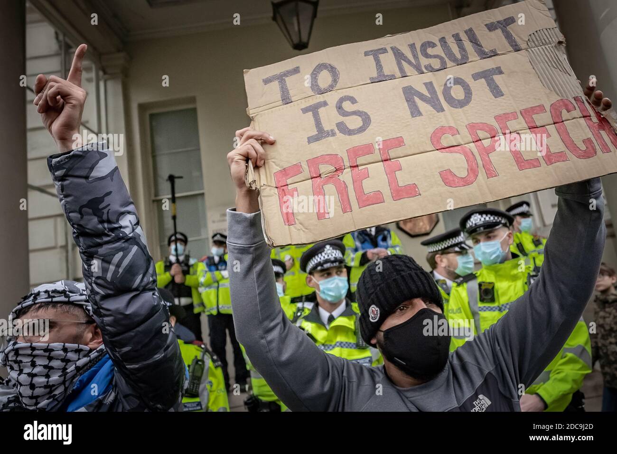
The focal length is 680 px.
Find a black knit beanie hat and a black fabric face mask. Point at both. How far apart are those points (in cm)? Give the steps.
Black knit beanie hat: pixel (391, 290), depth ≈ 172.2 cm
Black fabric face mask: pixel (419, 345), depth ≈ 164.9 cm
Gap across the image ≈ 13.7 cm
Depth gap = 172.2 − 164.9 = 7.3 cm
Total distance = √(gap across the image² + depth gap²) = √(13.7² + 7.3²) = 15.5 cm
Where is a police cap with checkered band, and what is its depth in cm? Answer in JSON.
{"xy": [446, 242], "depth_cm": 398.0}
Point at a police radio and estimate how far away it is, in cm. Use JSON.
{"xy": [195, 375], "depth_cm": 317.2}
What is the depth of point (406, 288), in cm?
171.4
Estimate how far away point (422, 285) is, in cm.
173.2
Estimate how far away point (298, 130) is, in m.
1.634
